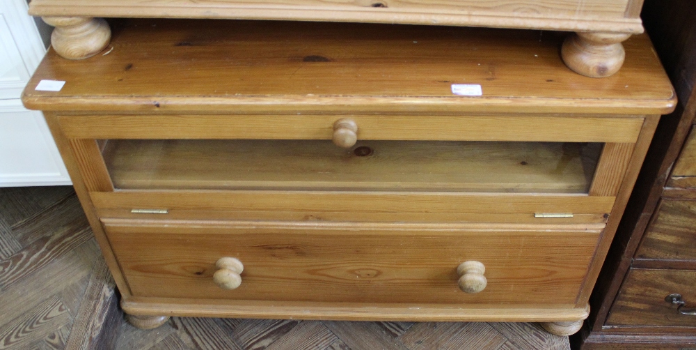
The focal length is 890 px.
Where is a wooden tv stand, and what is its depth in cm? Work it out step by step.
Pixel: (349, 171)
Opposite edges: (67, 161), (632, 180)
Apparent size = sqrt((632 - 67)**2 + (180 - 161)**2) = 565 px
True size ~ 81.9 cm
Distance from the camera = focal length * true size / apparent size = 890 * 81.9 / 565 = 129.0 cm
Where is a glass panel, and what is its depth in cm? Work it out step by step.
Pixel: (351, 164)
Opposite edges: (107, 161), (594, 168)
Apparent size = sqrt((594 - 107)**2 + (168 - 161)**2) = 487 px
True size ~ 71.8 cm
Distance from the camera = focal length * true size / apparent size = 890 * 71.8 / 487 = 131.2 cm
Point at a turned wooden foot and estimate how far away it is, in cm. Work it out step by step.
Pixel: (594, 53)
Opposite edges: (561, 54), (625, 51)
Apparent size = sqrt((625 - 561)**2 + (54 - 51)**2) = 64 px
True size ~ 8.4 cm
Distance from the camera = focal length * true size / apparent size = 890 * 8.4 / 64 = 116.8 cm
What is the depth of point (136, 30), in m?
1.270
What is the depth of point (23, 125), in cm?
150.9
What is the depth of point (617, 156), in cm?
120.9
